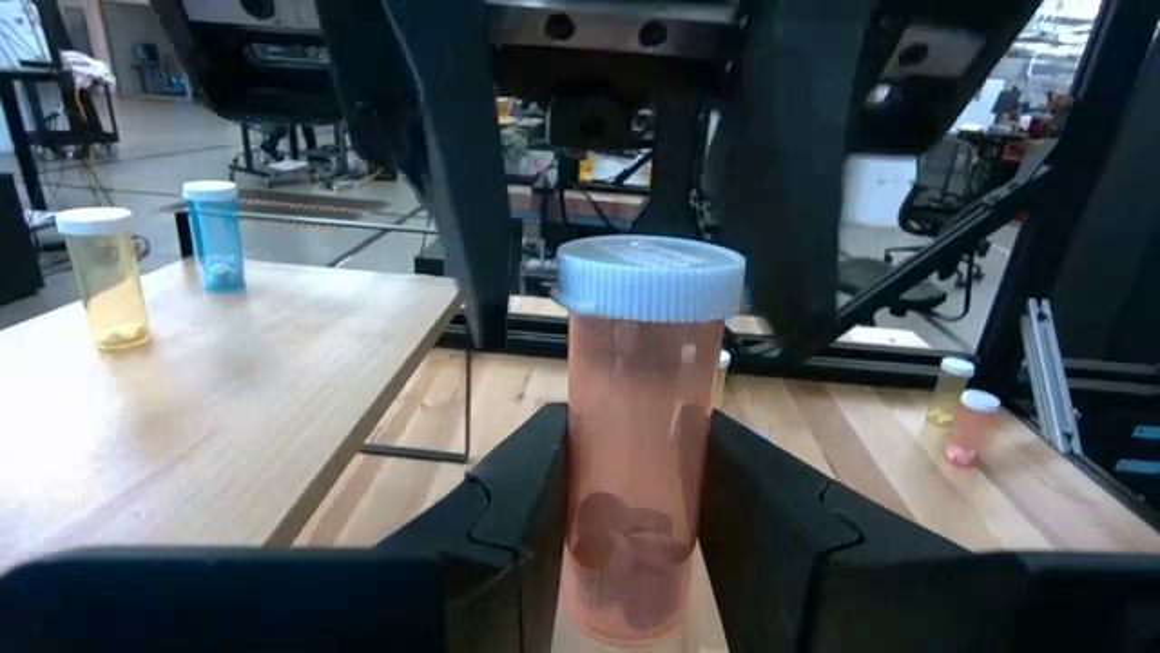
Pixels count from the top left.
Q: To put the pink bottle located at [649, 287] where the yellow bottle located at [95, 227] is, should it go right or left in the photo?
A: Left.
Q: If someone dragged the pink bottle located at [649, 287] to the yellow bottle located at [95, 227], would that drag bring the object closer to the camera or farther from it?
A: Farther.
